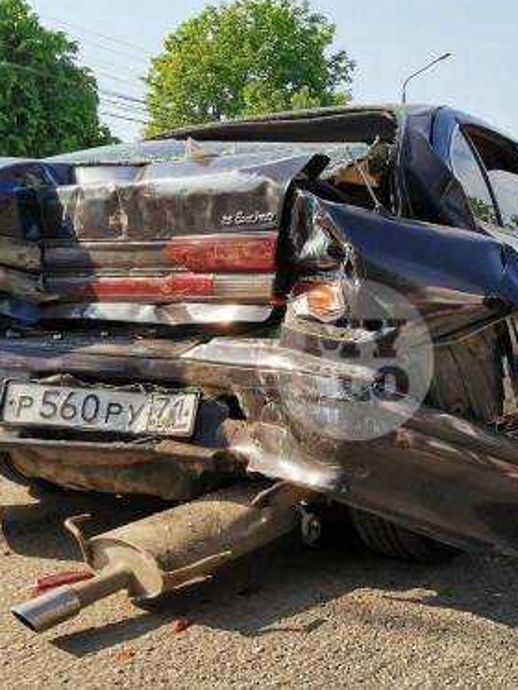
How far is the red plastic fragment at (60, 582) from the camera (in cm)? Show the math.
Edges: (29, 596), (93, 573)
Physical size ≈ 20.8 cm
Apparent size = sqrt((93 - 29)^2 + (596 - 573)^2) = 68 px
Focal length ≈ 870 px
Depth = focal length * physical size / apparent size = 870 * 20.8 / 68 = 266.1 cm
